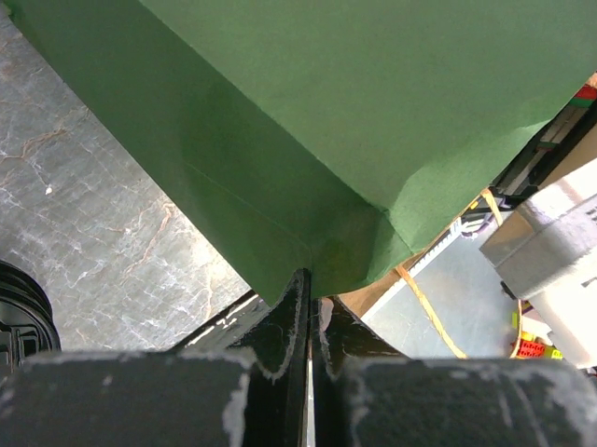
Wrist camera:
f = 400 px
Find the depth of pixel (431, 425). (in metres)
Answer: Roughly 0.030 metres from the viewpoint.
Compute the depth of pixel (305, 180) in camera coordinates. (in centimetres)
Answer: The depth is 11.5 centimetres.
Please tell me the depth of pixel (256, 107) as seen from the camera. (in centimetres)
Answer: About 11.3 centimetres from the camera.
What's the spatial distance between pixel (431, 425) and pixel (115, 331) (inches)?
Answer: ~13.2 inches
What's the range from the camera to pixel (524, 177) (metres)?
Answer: About 0.173 metres from the camera.
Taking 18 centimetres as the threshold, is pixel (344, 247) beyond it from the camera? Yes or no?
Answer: No.
